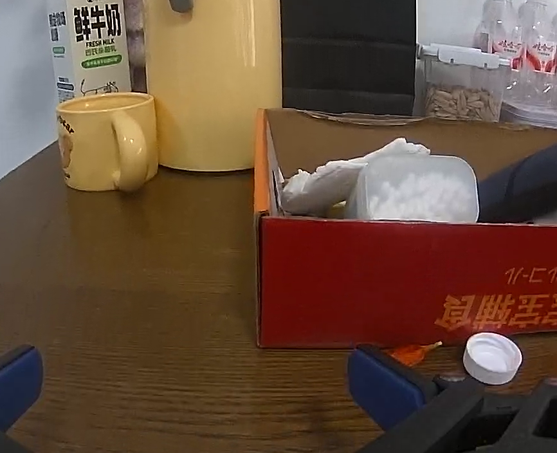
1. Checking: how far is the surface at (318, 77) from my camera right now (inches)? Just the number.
22.3
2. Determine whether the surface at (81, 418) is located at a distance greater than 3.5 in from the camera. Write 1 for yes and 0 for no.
1
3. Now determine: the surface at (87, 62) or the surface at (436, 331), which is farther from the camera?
surface at (87, 62)
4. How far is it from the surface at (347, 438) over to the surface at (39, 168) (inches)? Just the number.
17.2
